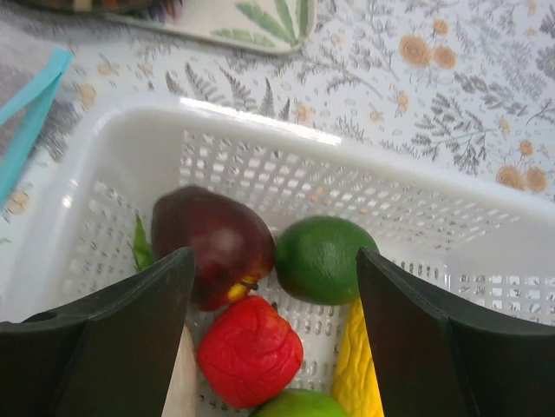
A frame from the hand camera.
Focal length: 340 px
Suppose you drive the end effector forward by 5 cm. Would you still come up short of the white basket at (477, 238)? -> Yes
Advance the TCP 30 cm along its approach direction: would it remain short of the light blue zip strip? -> No
Is the light blue zip strip to your left, gripper-wise? -> Yes
